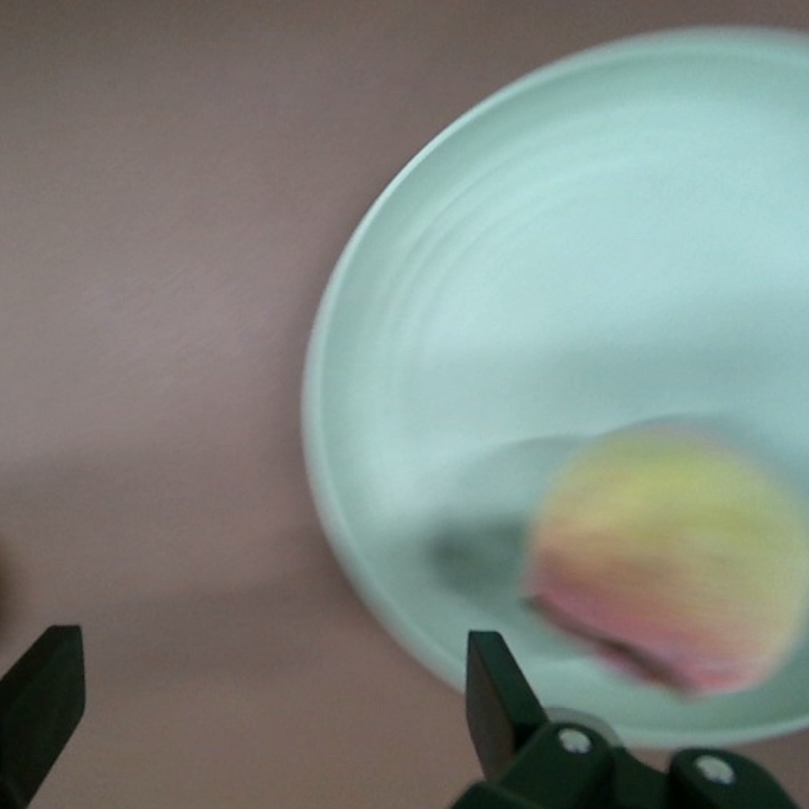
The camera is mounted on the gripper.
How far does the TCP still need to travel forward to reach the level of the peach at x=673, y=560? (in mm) Approx. 21 millimetres.
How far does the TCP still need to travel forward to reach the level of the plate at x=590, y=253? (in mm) Approx. 78 millimetres.
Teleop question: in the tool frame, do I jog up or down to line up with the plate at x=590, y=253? It's up.
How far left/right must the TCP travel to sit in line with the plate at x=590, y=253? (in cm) Roughly 10.6 centimetres right.
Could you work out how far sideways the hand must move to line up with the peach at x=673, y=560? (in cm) For the peach at x=673, y=560: 11.0 centimetres right.
